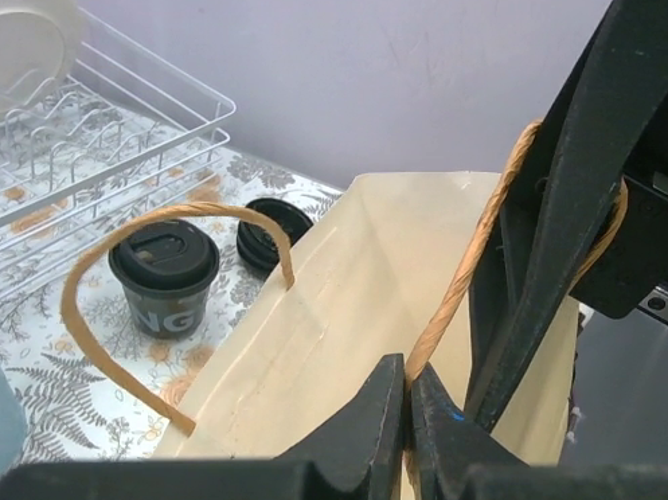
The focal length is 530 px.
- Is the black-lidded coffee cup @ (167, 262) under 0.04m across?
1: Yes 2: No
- 2: No
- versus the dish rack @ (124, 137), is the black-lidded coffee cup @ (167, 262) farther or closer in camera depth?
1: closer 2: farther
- 1: closer
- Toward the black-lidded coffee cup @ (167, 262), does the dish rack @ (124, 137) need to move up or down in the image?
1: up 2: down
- 2: down
